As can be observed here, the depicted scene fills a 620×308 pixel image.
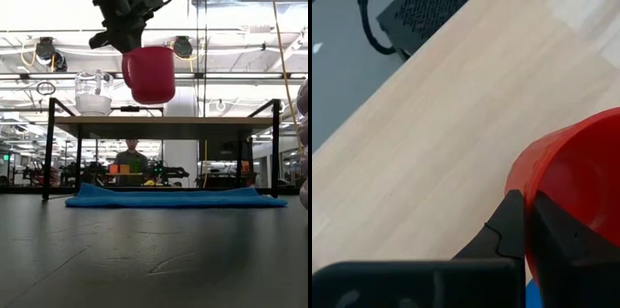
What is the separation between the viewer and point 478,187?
222 millimetres

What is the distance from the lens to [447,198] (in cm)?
22.2

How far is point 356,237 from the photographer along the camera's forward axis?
0.223 m

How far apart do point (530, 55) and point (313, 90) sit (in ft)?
4.396

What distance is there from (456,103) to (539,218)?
17.2 centimetres

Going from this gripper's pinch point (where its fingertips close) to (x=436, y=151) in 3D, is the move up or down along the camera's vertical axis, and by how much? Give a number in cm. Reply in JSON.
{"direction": "up", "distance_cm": 2.3}

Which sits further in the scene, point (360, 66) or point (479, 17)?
point (360, 66)

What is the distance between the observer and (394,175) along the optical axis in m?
0.230

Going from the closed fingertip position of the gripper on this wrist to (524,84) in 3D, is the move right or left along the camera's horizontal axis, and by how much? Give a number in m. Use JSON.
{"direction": "right", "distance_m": 0.027}

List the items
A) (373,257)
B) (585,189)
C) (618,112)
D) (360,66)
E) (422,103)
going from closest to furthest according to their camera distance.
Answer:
(618,112) → (585,189) → (373,257) → (422,103) → (360,66)

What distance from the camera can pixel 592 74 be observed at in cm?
23.1

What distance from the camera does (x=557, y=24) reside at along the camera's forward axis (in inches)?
9.61

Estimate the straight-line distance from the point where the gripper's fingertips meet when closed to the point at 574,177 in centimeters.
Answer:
7.6

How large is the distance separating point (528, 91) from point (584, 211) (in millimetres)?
113

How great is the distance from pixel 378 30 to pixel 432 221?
48.82 inches

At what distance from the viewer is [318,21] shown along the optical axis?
1.404 meters

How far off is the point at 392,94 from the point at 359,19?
1362 millimetres

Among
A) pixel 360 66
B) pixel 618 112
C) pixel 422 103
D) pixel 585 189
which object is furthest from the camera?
pixel 360 66

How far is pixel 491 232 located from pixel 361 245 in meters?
0.180

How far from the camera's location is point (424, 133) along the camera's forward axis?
0.234m

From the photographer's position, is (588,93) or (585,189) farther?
(588,93)

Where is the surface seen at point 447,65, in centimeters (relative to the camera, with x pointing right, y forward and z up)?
(-1.5, 24.4, 7.7)

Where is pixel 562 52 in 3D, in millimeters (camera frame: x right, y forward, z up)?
(86, 238, 90)

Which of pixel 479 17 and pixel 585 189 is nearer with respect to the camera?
pixel 585 189

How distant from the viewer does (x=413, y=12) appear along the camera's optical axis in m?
0.754

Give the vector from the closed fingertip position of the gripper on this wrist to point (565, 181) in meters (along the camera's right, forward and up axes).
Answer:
(0.040, 0.062, 0.003)

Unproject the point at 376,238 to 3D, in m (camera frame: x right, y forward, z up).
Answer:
(-0.068, 0.221, -0.065)
